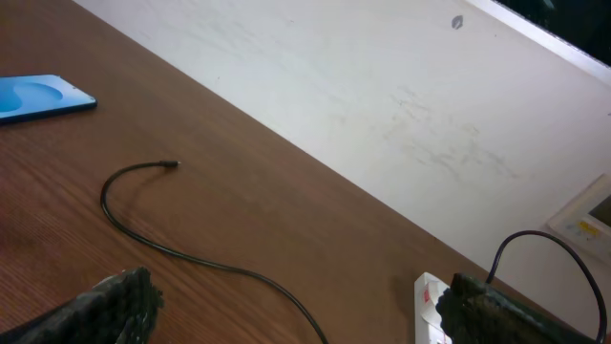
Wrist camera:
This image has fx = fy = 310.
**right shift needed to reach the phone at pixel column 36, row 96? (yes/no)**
no

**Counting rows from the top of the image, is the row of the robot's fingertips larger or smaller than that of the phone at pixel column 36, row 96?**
larger

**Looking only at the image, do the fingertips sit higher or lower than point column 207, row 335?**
higher

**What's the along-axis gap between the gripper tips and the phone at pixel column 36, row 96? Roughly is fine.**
~29cm

